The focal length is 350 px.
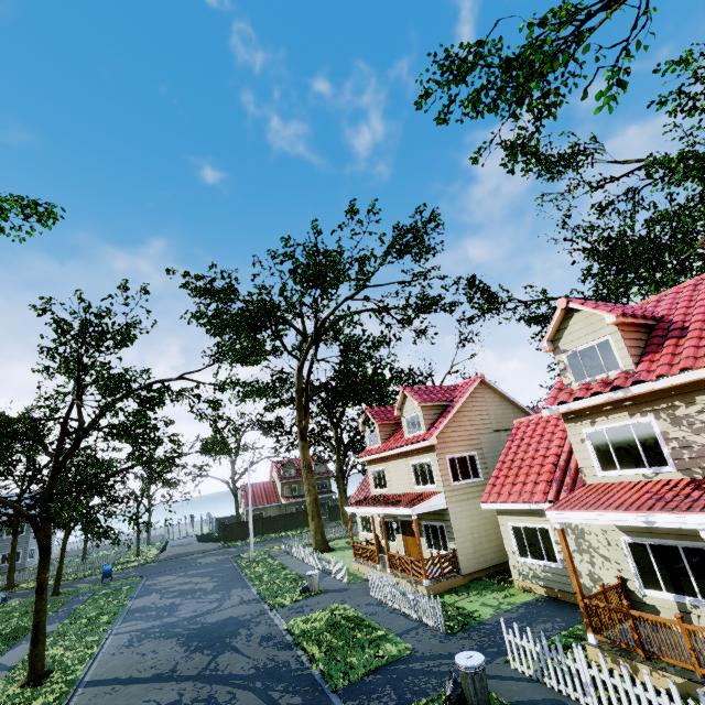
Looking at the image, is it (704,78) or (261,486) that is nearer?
(704,78)

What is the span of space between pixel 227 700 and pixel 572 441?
41.3 feet

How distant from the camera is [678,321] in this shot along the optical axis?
10.1 m

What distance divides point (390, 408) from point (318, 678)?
1572 cm

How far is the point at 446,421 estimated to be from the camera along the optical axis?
59.2ft

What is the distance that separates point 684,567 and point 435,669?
22.5ft

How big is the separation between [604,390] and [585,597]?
547 centimetres

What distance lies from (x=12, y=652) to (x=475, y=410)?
24.5m

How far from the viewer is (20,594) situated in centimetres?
3017

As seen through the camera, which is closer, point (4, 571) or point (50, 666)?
point (50, 666)

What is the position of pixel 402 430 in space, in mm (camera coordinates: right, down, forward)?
(3115, 4826, 21906)

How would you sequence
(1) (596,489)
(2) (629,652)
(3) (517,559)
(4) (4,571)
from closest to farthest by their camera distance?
(2) (629,652)
(1) (596,489)
(3) (517,559)
(4) (4,571)

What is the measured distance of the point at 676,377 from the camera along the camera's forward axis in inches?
333

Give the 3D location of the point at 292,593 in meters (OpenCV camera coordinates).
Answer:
(-3.11, 12.48, 18.28)

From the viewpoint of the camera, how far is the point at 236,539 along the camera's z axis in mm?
44188

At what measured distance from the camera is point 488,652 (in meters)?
10.0

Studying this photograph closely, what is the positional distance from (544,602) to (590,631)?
13.6 feet

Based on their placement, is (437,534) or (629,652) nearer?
(629,652)

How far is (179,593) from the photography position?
22516mm

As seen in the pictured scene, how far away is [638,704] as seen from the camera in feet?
21.6

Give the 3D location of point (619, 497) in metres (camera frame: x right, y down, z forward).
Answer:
(6.74, 3.65, 8.89)

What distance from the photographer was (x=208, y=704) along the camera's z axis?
9719mm

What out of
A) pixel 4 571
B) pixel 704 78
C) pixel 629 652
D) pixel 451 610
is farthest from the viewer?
pixel 4 571
